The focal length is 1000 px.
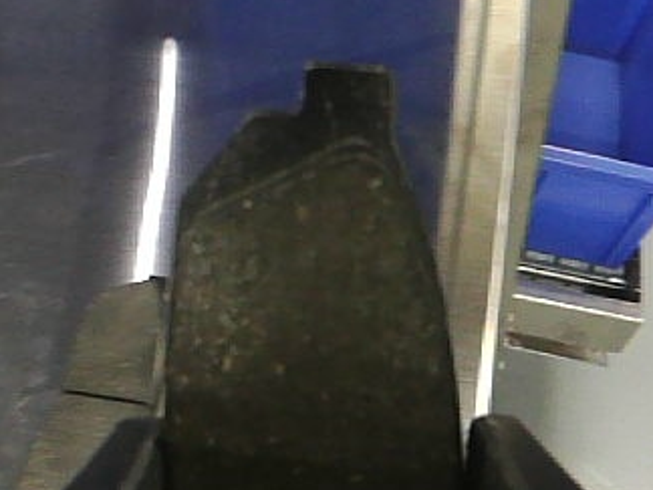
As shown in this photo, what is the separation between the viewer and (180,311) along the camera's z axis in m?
0.12

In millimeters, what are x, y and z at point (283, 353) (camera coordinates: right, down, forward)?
(-5, 13, 119)

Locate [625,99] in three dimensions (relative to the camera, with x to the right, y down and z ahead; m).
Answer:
(0.366, -0.177, 1.243)

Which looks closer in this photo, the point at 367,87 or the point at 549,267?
the point at 367,87

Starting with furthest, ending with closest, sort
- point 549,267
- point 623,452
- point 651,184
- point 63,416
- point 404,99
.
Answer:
point 623,452, point 549,267, point 651,184, point 404,99, point 63,416

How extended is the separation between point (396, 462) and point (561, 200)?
0.89 meters

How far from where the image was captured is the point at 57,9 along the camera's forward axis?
0.48 meters

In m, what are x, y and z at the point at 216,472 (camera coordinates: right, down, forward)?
(-0.013, 0.027, 0.118)

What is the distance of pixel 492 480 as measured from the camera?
0.353 feet

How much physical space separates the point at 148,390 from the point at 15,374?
5.5cm

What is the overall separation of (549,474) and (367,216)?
3.6 centimetres

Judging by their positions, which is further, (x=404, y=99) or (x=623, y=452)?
(x=623, y=452)

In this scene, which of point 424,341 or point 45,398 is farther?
point 45,398

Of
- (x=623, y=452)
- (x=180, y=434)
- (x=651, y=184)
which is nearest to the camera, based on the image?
(x=180, y=434)

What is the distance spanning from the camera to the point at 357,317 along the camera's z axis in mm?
120

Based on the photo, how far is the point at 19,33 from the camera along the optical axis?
0.47 metres

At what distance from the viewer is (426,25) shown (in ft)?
1.55

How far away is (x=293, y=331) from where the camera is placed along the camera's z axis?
0.390 ft

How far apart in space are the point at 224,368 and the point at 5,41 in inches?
15.45

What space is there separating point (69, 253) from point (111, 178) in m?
0.04

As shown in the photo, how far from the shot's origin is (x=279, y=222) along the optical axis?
118 mm

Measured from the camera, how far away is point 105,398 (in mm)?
351

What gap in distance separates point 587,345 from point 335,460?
1.00 meters
